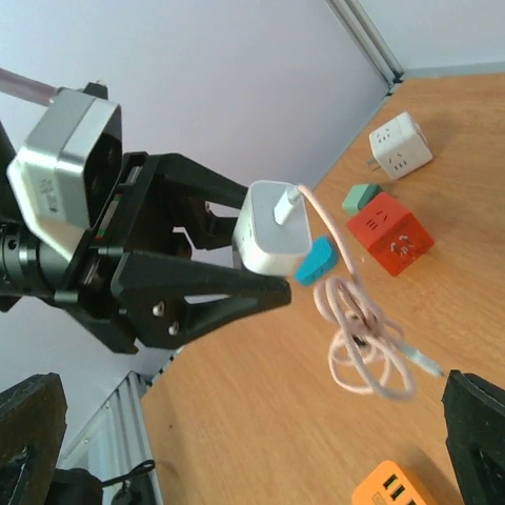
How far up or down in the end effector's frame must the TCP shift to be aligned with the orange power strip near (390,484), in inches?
8.8 inches down
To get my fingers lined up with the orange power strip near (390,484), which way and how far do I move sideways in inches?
4.1 inches to the right
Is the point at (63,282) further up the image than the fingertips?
yes
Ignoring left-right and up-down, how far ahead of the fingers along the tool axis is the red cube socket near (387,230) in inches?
12.8 inches
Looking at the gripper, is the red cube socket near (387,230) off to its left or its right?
right
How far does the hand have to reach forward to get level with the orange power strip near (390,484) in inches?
5.2 inches
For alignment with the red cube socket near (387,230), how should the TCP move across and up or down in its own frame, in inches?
5.4 inches to the right, 3.8 inches down
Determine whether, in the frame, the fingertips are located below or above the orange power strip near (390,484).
above
